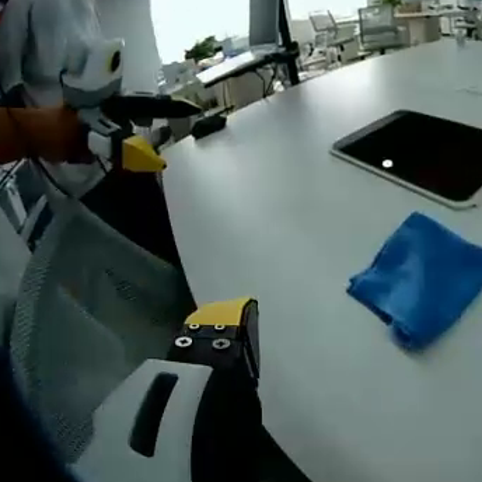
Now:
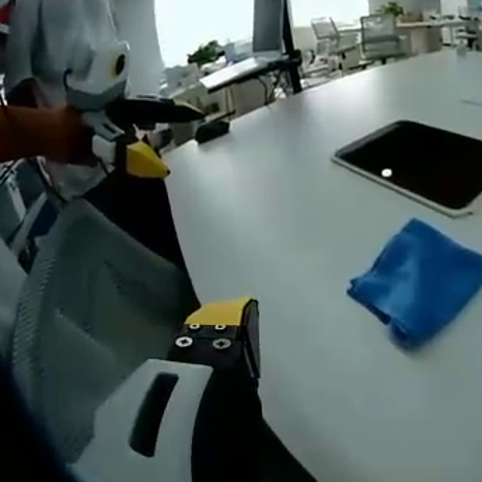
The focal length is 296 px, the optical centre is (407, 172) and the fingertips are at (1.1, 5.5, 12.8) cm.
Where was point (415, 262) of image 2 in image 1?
[417, 260]
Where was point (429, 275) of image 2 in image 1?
[432, 273]
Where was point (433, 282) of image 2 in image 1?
[437, 280]
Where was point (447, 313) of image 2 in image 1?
[452, 312]
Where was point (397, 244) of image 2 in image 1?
[398, 240]
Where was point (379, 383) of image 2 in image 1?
[380, 386]
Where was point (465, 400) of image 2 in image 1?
[471, 403]
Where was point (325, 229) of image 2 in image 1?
[324, 224]
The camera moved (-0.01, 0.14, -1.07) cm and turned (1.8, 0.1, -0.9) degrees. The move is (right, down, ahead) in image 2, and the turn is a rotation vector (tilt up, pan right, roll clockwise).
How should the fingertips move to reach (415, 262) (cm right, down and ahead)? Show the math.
Same point in image 1: (417, 260)
Lens distortion: small
Corrected for the turn = (417, 260) rotated by (-1.8, -0.1, 0.9) degrees = (415, 270)
Shift in y = 270 - 262 = 8 px, too small to triangulate
Depth by eye: about 23.4 cm
Right of the camera: about 0.6 cm
Down from the camera: about 7.4 cm
Offset = (right, down, depth) - fingertips = (0.6, 7.4, 23.4) - (1.1, 5.5, 12.8) = (-0.5, 1.9, 10.6) cm
Would closing now pinch that exact spot? no
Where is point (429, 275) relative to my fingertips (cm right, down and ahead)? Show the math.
Same point in image 1: (432, 273)
Lens distortion: small
Corrected for the turn = (432, 273) rotated by (-1.8, -0.1, 0.9) degrees = (430, 284)
Shift in y = 284 - 275 = 9 px, too small to triangulate
Depth by eye: about 22.2 cm
Right of the camera: about 1.7 cm
Down from the camera: about 8.1 cm
Offset = (right, down, depth) - fingertips = (1.7, 8.1, 22.2) - (1.1, 5.5, 12.8) = (0.6, 2.6, 9.4) cm
Would closing now pinch that exact spot? no
